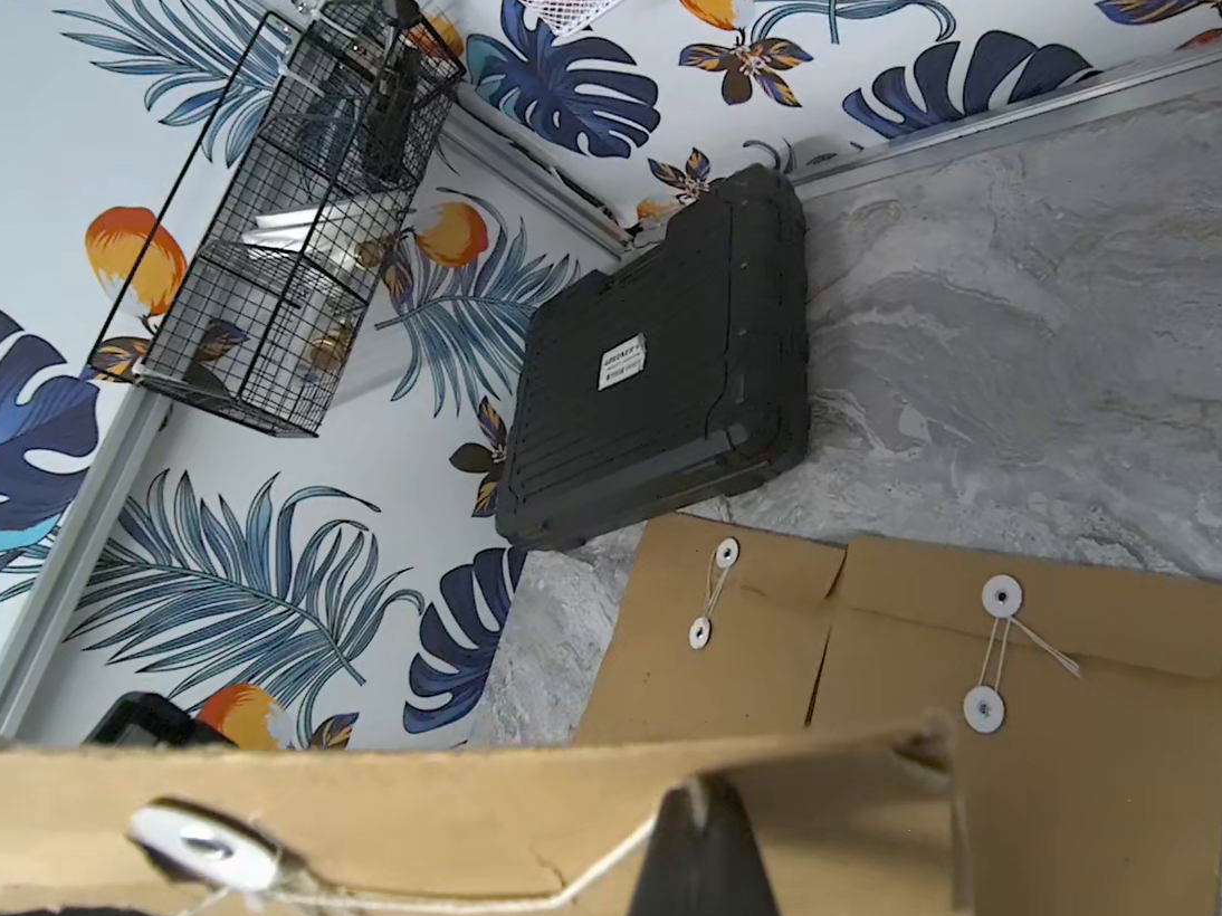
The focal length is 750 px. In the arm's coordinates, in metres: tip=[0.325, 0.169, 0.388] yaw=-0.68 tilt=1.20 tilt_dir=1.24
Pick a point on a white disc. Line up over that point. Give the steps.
White disc: pixel (982, 705)
Where the gripper would land: (825, 850)
Error right in the picture ≈ -0.114 m (measured in the arm's xy plane; from this camera angle, the point appears right of the landing spot)
Error up in the picture ≈ 0.103 m
Picture right, in the arm's axes = (cos(yaw), sin(yaw)) = (cos(-0.68), sin(-0.68)) = (0.778, -0.629)
Picture up, in the arm's axes = (-sin(yaw), cos(yaw)) = (0.629, 0.778)
Move = error right × picture right + error up × picture up = -0.114 × (0.778, -0.629) + 0.103 × (0.629, 0.778) = (-0.024, 0.152) m
New position = tip + move = (0.325, 0.169) + (-0.024, 0.152) = (0.301, 0.321) m
Distance to move = √((-0.024)² + 0.152²) = 0.154 m
Lined up to begin with (within 0.02 m)? 0.154 ≥ 0.02, so no
